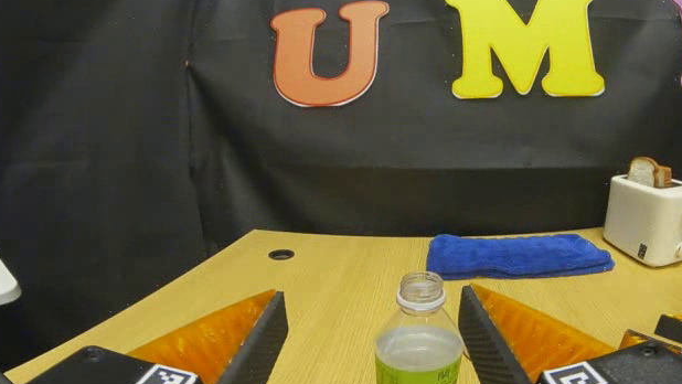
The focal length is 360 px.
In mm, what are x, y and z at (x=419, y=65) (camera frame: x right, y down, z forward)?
(160, -292, 666)

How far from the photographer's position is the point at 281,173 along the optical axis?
0.799 meters

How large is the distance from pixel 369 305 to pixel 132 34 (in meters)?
0.853

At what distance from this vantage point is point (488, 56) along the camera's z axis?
0.607 m

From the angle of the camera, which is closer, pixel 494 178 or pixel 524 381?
pixel 524 381

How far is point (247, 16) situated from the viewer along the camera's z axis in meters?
0.775

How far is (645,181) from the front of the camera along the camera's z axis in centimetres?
47.5

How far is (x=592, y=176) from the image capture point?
601mm

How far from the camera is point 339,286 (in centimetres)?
54.4

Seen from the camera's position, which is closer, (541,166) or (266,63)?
(541,166)

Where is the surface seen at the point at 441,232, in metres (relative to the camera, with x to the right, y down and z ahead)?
(0.214, 0.101, 0.730)

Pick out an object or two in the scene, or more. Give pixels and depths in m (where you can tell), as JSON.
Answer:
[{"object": "water bottle", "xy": [417, 363]}, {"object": "tabletop", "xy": [329, 298], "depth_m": 0.504}]

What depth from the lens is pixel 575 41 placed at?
547mm

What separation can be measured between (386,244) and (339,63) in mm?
454

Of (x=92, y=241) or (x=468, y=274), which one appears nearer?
(x=468, y=274)

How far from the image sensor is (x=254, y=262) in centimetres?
65.1

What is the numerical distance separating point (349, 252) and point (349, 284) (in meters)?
0.142

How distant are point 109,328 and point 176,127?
0.610 metres
